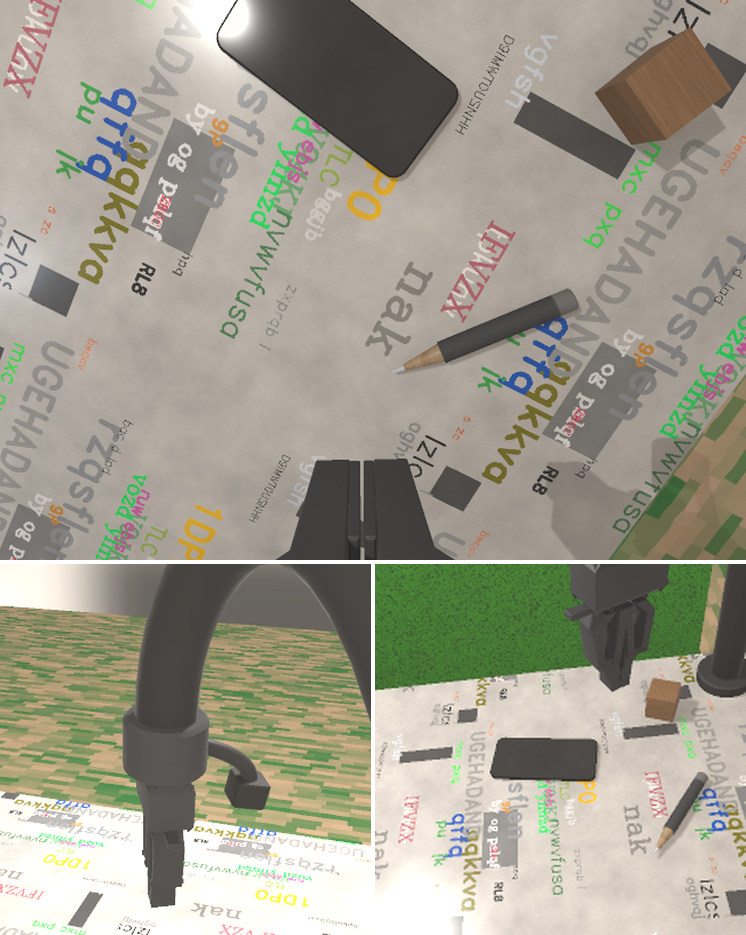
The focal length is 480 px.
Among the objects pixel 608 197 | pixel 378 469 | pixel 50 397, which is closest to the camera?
pixel 378 469

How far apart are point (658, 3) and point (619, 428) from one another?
0.996 ft

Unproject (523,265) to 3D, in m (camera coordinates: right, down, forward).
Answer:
(0.110, -0.010, 0.355)

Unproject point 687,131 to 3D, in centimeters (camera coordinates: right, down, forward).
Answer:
(21.6, -10.1, 33.2)

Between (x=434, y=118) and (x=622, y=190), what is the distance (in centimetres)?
14.3

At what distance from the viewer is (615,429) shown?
0.378m

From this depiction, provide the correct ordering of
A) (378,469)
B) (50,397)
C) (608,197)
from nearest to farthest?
(378,469) < (608,197) < (50,397)

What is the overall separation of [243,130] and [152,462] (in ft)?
0.919

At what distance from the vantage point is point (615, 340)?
0.364 m

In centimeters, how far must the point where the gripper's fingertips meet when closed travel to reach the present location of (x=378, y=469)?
1.2

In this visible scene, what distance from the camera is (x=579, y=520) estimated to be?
39.6 centimetres

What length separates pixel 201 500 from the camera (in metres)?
0.406

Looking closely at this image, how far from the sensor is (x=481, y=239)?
1.156ft

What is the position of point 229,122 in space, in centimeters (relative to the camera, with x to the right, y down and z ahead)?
(-10.2, -11.2, 34.3)

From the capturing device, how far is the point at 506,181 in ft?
1.127

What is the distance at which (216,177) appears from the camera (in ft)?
1.153

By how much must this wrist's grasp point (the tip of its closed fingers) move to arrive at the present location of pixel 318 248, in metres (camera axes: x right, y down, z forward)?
(-0.039, -0.073, 0.252)

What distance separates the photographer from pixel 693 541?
111.2cm

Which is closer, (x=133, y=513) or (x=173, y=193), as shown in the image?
(x=173, y=193)

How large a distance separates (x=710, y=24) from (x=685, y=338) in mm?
216

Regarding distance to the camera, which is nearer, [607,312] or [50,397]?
[607,312]

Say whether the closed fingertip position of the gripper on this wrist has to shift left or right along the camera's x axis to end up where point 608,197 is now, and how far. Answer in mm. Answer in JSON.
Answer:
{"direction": "right", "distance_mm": 170}

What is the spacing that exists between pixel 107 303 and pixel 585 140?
374 millimetres

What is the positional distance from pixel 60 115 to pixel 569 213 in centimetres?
37.2

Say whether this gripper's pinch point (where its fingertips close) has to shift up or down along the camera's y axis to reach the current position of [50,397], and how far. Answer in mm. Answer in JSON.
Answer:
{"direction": "down", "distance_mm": 46}

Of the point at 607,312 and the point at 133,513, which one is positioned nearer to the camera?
the point at 607,312

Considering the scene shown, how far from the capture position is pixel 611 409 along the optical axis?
0.375 meters
